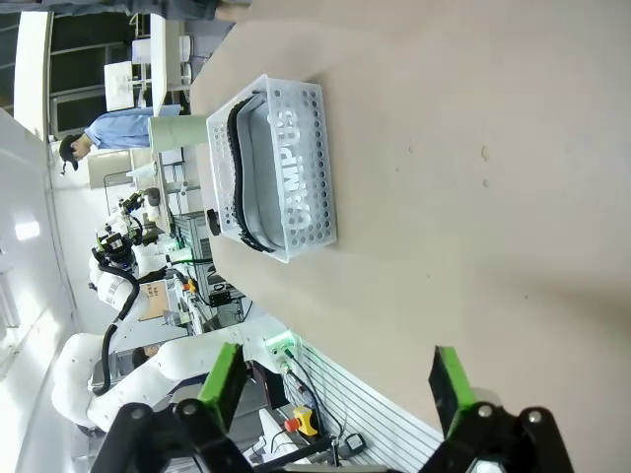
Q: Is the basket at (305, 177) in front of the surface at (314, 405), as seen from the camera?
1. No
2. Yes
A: 2
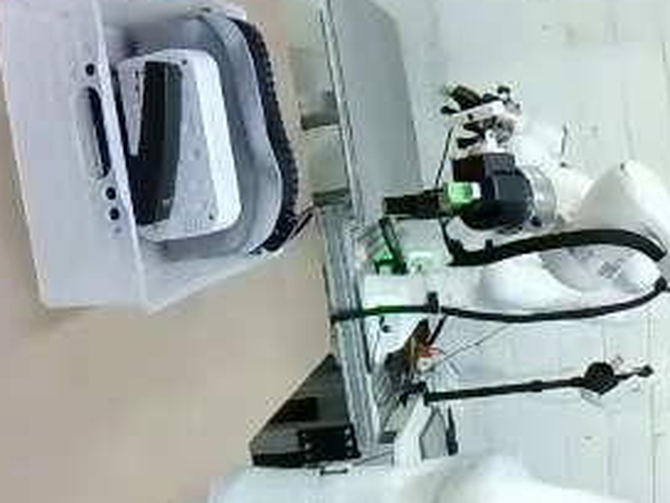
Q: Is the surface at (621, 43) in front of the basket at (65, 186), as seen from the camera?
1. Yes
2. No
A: 2
